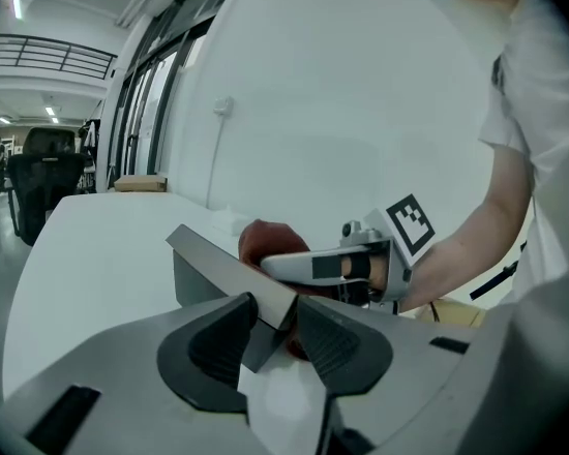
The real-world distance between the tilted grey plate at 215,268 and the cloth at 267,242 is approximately 5.5 cm.
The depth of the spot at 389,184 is 44.1 cm.
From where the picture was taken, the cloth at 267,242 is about 15.4 cm away.
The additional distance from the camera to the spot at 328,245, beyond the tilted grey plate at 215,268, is 41.7 cm.
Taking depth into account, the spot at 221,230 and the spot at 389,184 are 54.6 cm apart.
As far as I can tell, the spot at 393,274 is 12.2 cm from the camera.
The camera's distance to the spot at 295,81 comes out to 47.9 cm.
